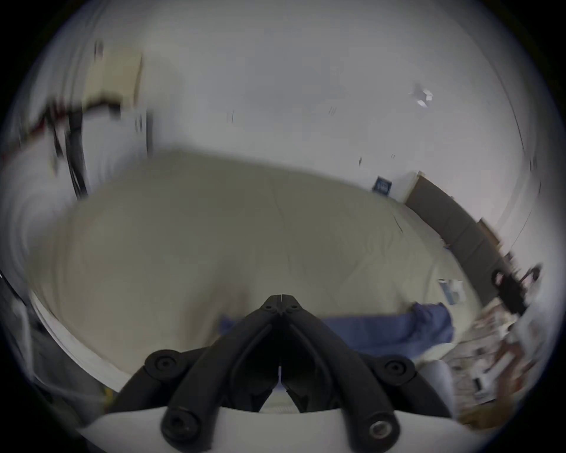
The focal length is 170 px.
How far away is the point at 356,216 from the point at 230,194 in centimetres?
51.9

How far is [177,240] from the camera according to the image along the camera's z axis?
342 millimetres

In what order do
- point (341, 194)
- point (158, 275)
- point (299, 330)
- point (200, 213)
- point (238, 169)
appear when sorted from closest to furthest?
point (299, 330) < point (158, 275) < point (200, 213) < point (238, 169) < point (341, 194)

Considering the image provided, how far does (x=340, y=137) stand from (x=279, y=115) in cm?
44.0

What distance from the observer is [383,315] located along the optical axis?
1.077 ft

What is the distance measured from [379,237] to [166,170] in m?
0.927

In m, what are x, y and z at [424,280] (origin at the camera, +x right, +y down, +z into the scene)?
(0.560, 0.209, 0.486)

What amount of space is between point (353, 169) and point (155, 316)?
1.346 metres

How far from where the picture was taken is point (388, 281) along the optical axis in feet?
1.397

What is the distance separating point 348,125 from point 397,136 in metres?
0.444

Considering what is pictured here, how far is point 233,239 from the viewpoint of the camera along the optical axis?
15.61 inches

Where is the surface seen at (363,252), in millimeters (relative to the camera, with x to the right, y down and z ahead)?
(262, 81, 502)

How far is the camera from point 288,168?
3.111 feet

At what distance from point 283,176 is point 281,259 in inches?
21.08

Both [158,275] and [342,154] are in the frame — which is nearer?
[158,275]

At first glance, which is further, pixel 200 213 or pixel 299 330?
pixel 200 213

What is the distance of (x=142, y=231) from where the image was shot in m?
0.322

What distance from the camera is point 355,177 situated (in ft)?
3.937

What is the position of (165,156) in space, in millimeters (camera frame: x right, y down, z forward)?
(-611, -366, 680)

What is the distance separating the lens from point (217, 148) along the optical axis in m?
1.018

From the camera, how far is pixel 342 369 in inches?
1.70

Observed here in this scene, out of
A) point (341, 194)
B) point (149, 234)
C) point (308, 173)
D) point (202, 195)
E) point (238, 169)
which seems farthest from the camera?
point (308, 173)

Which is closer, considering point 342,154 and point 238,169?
point 238,169
